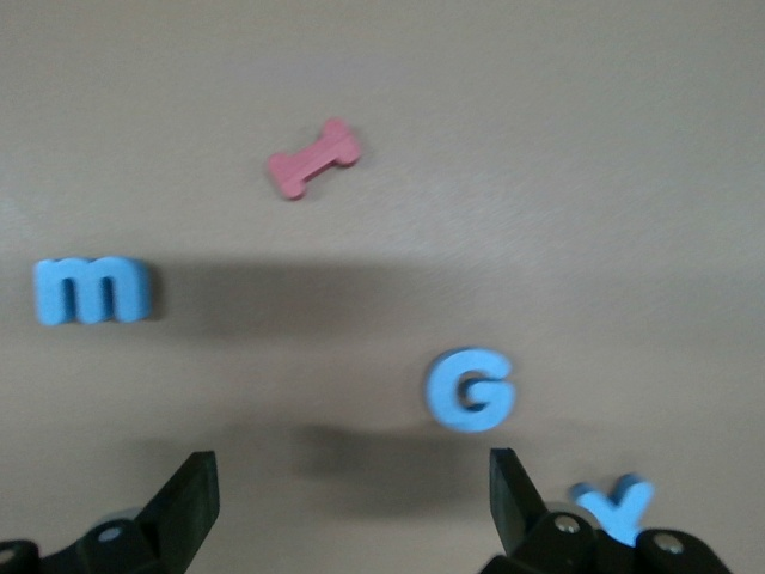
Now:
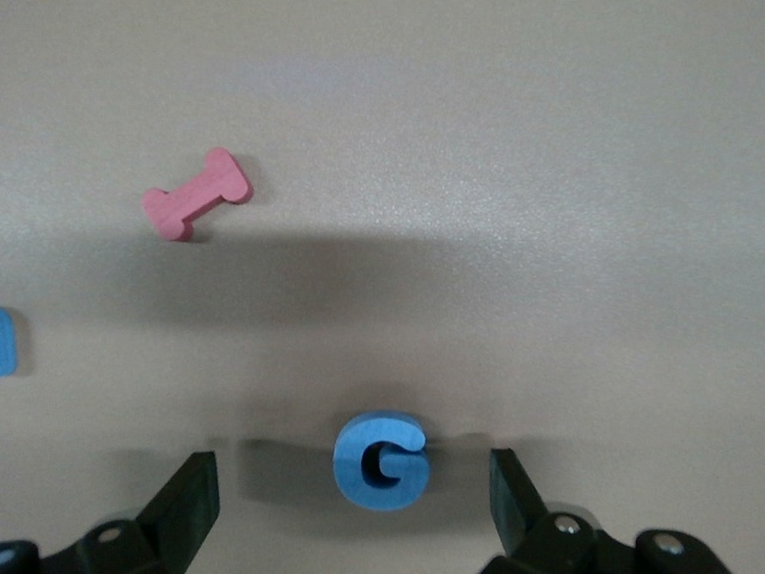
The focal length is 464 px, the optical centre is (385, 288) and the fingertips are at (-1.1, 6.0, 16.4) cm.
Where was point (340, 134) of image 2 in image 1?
[431, 112]
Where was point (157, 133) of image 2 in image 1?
[276, 108]
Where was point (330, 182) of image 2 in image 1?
[423, 153]
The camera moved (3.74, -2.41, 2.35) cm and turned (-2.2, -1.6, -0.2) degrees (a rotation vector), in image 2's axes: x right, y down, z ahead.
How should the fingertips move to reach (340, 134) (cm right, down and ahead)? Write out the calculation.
In image 1: (431, 112)
Lens distortion: small
With the camera's turn undone = (431, 112) rotated by (2.2, 1.6, 0.2) degrees = (446, 91)
Parallax in x = 446 - 340 = 106 px
Pixels from centre = 446 - 385 = 61 px
Depth = (focal length * move right - pixels from centre * move ahead) / parallax = (464 * 3.74 - 61 * 2.35) / 106 = (1735.36 - 143.35) / 106 = 1592.01 / 106 = 15.0 cm
Right of the camera = (x - centre x) * depth / focal length = (340 - 385) * 15.0 / 464 = -1.5 cm
Down from the camera = (y - centre y) * depth / focal length = (134 - 288) * 15.0 / 464 = -5.0 cm
From the fingertips = (right, down, depth) - fingertips = (-1.5, -5.0, 15.0) - (-1.1, 6.0, 16.4) = (-0.4, -11.0, -1.4) cm
Would closing now pinch that exact spot? no
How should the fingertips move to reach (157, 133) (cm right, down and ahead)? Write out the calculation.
In image 1: (276, 108)
Lens distortion: small
With the camera's turn undone = (276, 108) rotated by (2.2, 1.6, 0.2) degrees = (289, 88)
Parallax in x = 289 - 157 = 132 px
Pixels from centre = 289 - 385 = -96 px
Depth = (focal length * move right - pixels from centre * move ahead) / parallax = (464 * 3.74 - (-96) * 2.35) / 132 = (1735.36 - (-225.6)) / 132 = 1960.96 / 132 = 14.9 cm
Right of the camera = (x - centre x) * depth / focal length = (157 - 385) * 14.9 / 464 = -7.3 cm
Down from the camera = (y - centre y) * depth / focal length = (133 - 288) * 14.9 / 464 = -5.0 cm
From the fingertips = (right, down, depth) - fingertips = (-7.3, -5.0, 14.9) - (-1.1, 6.0, 16.4) = (-6.2, -11.0, -1.5) cm
Would closing now pinch that exact spot? no
